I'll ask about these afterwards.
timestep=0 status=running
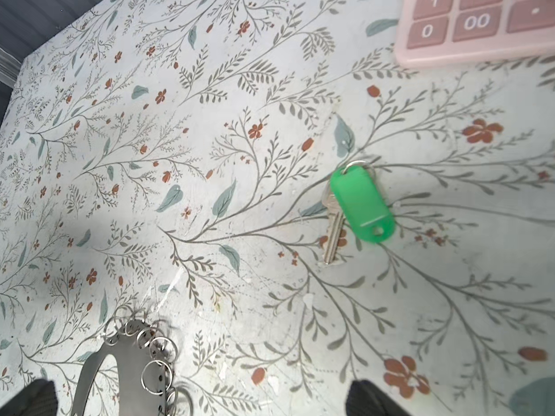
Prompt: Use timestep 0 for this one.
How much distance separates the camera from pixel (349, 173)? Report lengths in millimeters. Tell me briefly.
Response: Looks like 203 mm.

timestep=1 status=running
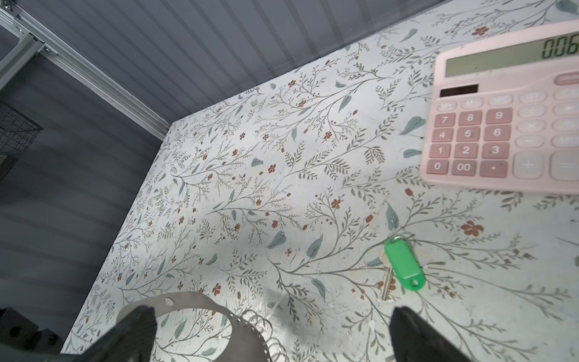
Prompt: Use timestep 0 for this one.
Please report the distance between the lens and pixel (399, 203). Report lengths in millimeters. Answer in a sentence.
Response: It's roughly 196 mm from the lens.

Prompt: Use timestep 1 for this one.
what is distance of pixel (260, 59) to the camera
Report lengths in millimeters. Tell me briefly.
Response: Around 562 mm.

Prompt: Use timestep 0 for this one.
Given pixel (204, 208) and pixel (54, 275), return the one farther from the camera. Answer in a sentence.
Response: Pixel (54, 275) lies farther out.

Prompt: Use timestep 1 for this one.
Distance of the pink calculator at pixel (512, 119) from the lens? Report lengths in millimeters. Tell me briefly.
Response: 239 mm from the camera.

